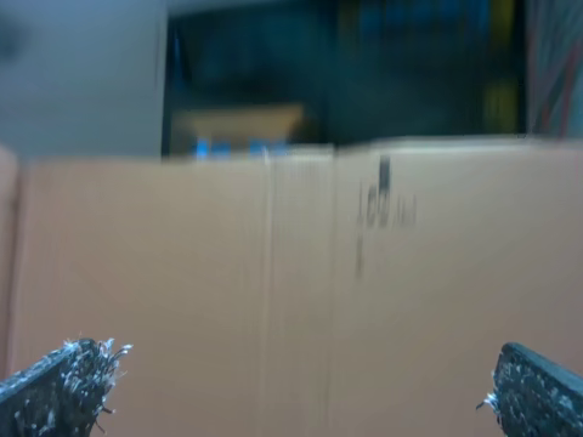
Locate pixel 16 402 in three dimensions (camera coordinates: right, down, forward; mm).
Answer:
(-46, 31, 68)

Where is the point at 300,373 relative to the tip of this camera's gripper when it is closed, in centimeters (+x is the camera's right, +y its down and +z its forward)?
(1.6, 27.1, 68.3)

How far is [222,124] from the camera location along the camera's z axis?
9.319ft

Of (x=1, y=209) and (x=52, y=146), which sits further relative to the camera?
(x=52, y=146)

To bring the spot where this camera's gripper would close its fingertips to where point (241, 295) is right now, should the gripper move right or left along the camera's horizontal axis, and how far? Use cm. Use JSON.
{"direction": "left", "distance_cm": 10.7}

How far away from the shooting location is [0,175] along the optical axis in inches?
41.81

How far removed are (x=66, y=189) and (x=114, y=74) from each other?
240.7 centimetres

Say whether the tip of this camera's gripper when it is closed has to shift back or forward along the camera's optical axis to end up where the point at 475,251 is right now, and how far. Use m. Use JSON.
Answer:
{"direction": "forward", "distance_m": 0.590}

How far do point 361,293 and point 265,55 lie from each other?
241.3cm

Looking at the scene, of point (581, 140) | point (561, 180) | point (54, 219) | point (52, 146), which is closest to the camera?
point (561, 180)

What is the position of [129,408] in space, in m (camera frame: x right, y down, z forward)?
(-0.365, 0.429, 0.898)

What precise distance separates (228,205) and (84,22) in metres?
3.12

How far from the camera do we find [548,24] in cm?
181.8

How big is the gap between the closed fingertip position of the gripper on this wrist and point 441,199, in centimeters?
67.5

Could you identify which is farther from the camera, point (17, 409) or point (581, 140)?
point (581, 140)

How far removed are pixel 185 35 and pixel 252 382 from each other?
2853 millimetres

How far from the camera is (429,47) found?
7.925 ft

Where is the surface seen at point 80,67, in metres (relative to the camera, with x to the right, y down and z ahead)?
(-1.648, -1.186, 3.118)

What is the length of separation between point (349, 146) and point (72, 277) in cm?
191.5

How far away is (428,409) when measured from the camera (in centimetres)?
69.7

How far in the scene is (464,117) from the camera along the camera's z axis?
2.33 metres

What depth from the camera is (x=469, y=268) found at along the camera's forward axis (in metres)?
0.69

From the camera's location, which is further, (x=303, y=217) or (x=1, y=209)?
(x=1, y=209)

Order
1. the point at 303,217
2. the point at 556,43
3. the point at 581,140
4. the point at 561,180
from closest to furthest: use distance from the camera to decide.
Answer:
the point at 561,180
the point at 303,217
the point at 581,140
the point at 556,43

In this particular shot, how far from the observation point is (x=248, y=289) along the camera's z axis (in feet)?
2.70

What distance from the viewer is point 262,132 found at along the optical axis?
107.78 inches

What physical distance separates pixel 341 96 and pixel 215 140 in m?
0.95
